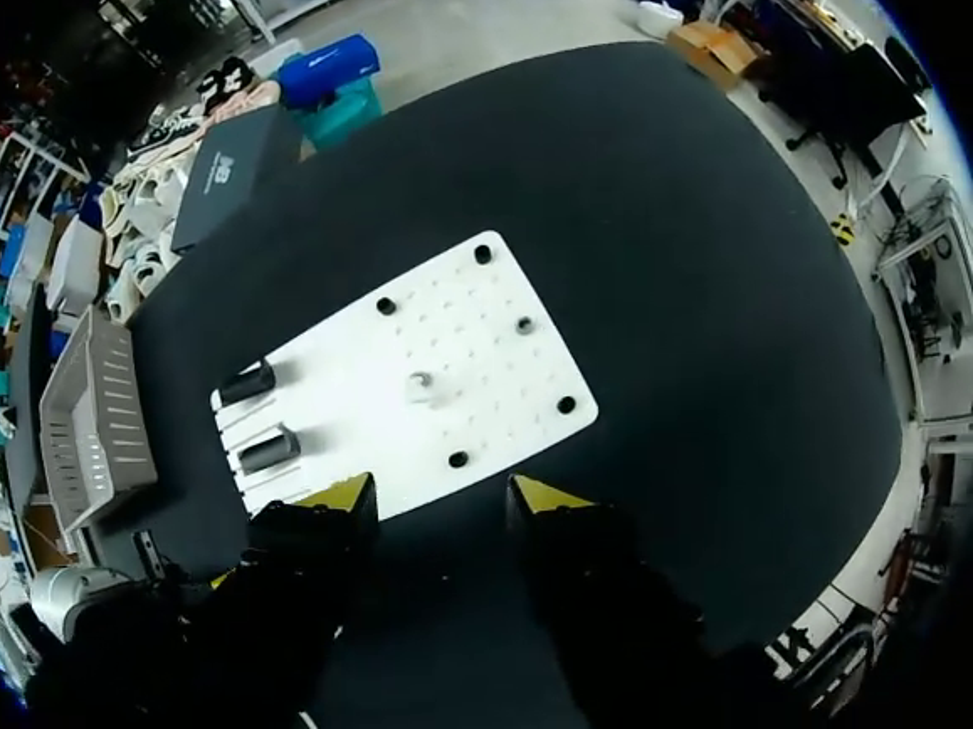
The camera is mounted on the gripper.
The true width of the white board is 16.0 centimetres.
